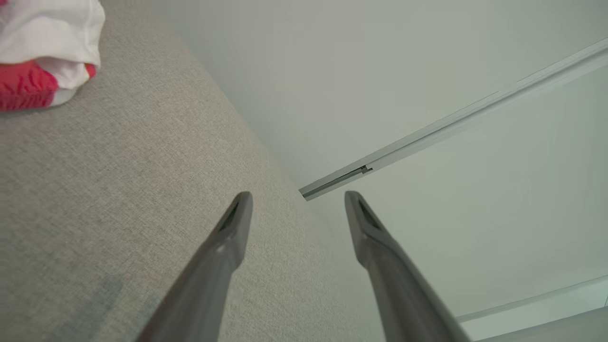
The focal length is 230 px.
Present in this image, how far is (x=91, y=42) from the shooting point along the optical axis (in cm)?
15.8

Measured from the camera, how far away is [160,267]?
6.34 inches

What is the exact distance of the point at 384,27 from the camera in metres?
0.554

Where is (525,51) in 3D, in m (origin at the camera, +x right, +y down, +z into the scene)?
(0.558, -0.332, 0.550)

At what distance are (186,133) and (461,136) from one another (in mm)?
748

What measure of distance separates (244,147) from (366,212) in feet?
0.974

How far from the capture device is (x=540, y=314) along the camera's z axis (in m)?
1.074

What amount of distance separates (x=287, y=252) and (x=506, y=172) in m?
0.813

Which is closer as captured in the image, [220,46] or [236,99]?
[220,46]

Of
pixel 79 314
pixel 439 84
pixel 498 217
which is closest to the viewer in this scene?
pixel 79 314

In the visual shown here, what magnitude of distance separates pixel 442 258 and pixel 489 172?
42.3cm

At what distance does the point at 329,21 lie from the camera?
550mm

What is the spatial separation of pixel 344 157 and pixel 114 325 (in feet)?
2.259

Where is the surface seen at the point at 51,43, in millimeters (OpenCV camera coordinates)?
(-154, -85, 130)

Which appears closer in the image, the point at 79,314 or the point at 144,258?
the point at 79,314

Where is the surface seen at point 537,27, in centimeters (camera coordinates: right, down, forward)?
(56.4, -37.7, 51.9)

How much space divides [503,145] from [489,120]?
0.352 feet

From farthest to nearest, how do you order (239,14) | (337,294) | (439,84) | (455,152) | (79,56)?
1. (455,152)
2. (439,84)
3. (239,14)
4. (337,294)
5. (79,56)

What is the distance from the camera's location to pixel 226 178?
27.0 cm

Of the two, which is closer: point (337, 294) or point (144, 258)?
point (144, 258)

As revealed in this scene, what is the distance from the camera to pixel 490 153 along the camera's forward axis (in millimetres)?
707

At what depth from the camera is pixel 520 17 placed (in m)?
0.514

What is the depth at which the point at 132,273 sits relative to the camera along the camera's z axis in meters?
0.144
